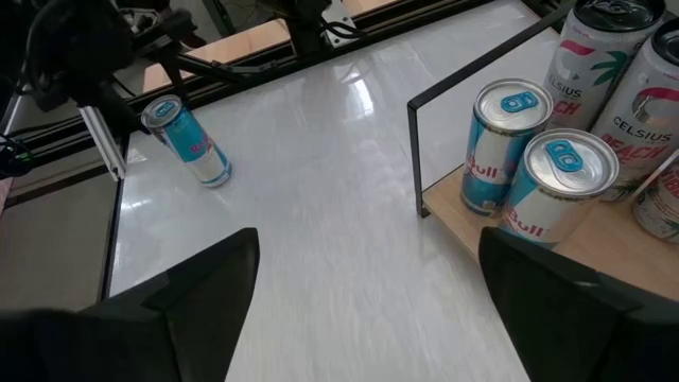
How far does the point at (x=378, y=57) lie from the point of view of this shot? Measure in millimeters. 577 millimeters
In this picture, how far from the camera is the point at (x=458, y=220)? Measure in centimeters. 34.9 centimeters
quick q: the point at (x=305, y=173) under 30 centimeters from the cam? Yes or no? no
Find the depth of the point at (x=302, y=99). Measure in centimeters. 56.5 centimeters
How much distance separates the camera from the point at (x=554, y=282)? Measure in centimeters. 7.5 centimeters
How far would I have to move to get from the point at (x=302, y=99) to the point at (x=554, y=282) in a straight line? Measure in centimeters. 52.9 centimeters
